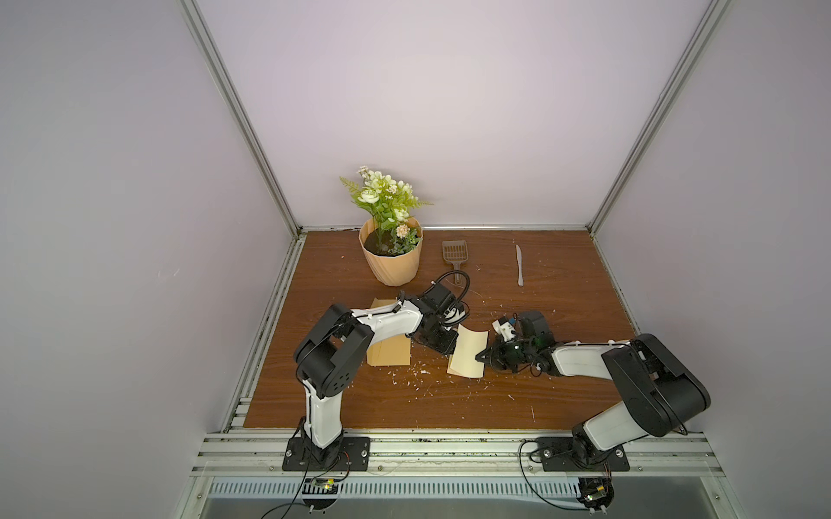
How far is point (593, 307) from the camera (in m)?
1.017
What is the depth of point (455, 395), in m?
0.839
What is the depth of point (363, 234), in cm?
99.8
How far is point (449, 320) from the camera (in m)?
0.806
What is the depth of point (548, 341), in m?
0.750
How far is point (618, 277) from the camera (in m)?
1.136
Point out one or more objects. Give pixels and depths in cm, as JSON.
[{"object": "beige ribbed flower pot", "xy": [397, 270], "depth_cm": 96.6}, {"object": "aluminium front rail frame", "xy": [394, 454], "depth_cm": 76.5}, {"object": "artificial green white plant", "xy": [391, 206], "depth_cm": 87.8}]
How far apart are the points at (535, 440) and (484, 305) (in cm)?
38.8
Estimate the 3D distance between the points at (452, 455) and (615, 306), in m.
0.680
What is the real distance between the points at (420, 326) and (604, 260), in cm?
86.9
